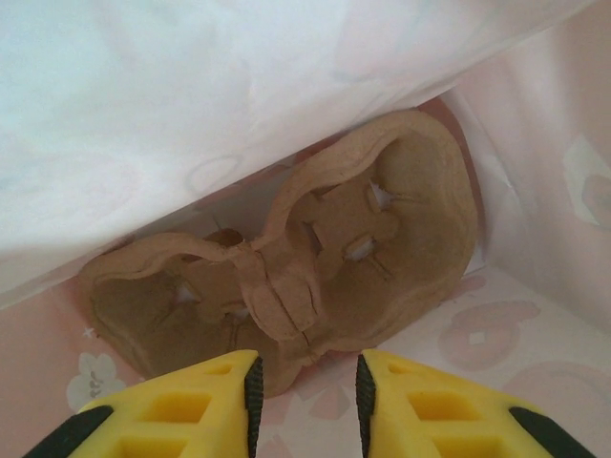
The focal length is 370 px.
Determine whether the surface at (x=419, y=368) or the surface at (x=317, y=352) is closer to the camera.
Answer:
The surface at (x=419, y=368).
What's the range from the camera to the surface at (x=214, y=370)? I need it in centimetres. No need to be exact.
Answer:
8 cm.
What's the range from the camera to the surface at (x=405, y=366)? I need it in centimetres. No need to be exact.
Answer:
8 cm.
